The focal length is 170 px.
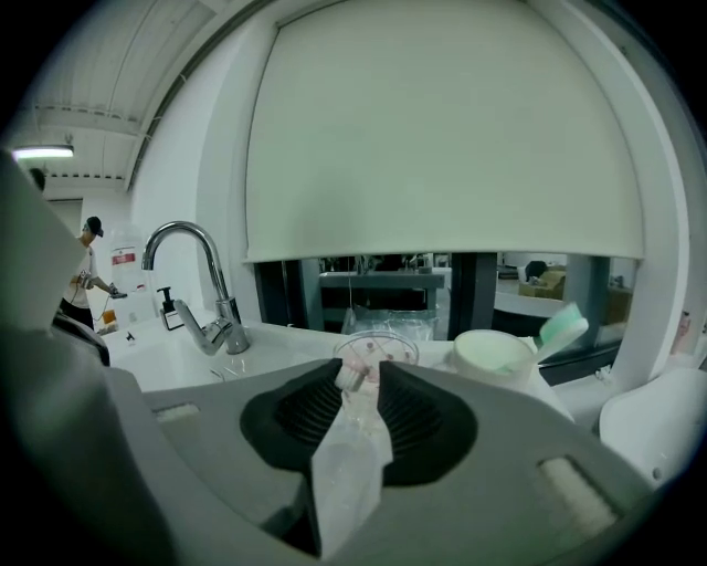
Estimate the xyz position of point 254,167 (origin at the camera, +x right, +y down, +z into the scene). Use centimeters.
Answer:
(-37.8, -42.2, 50.0)

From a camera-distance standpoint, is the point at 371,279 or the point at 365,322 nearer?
the point at 365,322

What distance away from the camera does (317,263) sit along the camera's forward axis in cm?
109.6

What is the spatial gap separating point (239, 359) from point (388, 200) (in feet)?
1.579

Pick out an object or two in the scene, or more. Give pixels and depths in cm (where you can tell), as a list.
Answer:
- green toothbrush (562, 328)
- cup (486, 354): 12.7 cm

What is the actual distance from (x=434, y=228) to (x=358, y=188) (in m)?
0.219

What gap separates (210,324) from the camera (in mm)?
235

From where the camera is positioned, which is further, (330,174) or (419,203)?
(330,174)

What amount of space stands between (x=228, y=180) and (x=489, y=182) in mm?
819

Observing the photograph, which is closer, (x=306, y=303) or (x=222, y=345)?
(x=222, y=345)

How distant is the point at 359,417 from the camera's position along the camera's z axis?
157 mm

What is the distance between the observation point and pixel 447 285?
34.85 inches

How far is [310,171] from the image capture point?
1.437ft

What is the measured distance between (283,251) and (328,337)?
353 millimetres

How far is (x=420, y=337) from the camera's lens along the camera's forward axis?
51.9 cm

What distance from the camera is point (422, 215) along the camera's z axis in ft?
1.225

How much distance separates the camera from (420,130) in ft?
1.089

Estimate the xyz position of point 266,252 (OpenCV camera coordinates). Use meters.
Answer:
(-0.307, -0.095, 0.534)
